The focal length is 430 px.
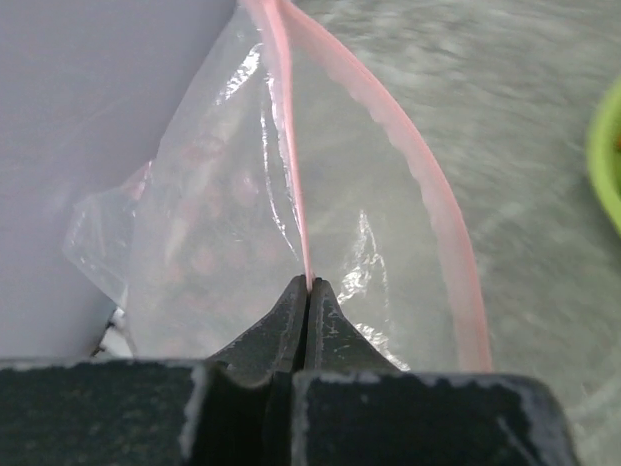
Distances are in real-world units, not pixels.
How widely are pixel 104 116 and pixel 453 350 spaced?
0.328 metres

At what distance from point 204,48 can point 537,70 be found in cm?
28.8

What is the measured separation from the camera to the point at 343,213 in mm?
354

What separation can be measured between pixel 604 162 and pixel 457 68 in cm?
14.3

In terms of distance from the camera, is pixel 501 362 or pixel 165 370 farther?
pixel 501 362

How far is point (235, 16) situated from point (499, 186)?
28.0 centimetres

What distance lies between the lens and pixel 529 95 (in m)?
0.318

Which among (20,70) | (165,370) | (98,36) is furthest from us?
(98,36)

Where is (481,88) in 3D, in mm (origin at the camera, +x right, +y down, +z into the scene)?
(133, -112, 328)

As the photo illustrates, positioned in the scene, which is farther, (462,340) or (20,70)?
(462,340)

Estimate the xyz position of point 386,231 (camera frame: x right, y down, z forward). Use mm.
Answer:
(62, -1, 347)

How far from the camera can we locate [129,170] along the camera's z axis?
0.396 metres

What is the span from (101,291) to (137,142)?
0.502 feet

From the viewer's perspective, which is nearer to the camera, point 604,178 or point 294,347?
point 294,347

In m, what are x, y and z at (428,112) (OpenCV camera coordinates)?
(0.094, -0.096, 0.339)

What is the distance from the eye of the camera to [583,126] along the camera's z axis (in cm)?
30.6

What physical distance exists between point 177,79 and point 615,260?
0.387m

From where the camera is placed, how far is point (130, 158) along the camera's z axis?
1.282ft

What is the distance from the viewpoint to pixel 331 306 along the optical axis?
0.370 ft

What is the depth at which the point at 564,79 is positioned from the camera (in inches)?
12.22

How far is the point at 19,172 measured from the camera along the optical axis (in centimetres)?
30.6

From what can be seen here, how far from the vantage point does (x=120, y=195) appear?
1.310 ft

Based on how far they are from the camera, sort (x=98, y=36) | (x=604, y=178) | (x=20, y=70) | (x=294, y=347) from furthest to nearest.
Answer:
1. (x=98, y=36)
2. (x=20, y=70)
3. (x=604, y=178)
4. (x=294, y=347)
